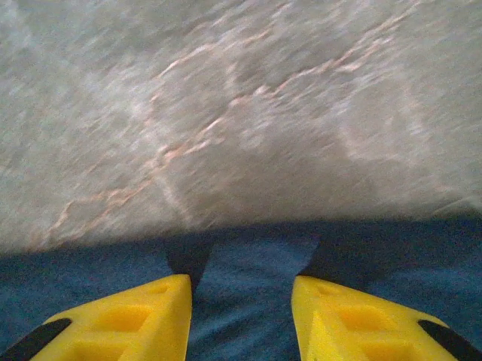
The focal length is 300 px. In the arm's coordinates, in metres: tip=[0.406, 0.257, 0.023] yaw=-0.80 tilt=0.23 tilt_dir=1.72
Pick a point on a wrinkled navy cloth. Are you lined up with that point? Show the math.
Wrinkled navy cloth: at (242, 308)
Spot straight below the gripper: (246, 283)
Gap right in the picture ≈ -0.002 m
Gap up in the picture ≈ -0.011 m
Picture right, in the arm's axes = (cos(yaw), sin(yaw)) = (cos(-0.80), sin(-0.80)) = (0.697, -0.717)
Picture up, in the arm's axes = (-sin(yaw), cos(yaw)) = (0.717, 0.697)
Move = gap right × picture right + gap up × picture up = -0.002 × (0.697, -0.717) + (-0.011) × (0.717, 0.697) = (-0.009, -0.006) m
Goal = tip + move = (0.406, 0.257) + (-0.009, -0.006) = (0.397, 0.251) m
Distance to move = √((-0.009)² + (-0.006)²) = 0.011 m
Lined up (within 0.02 m)? 0.011 < 0.02, so yes
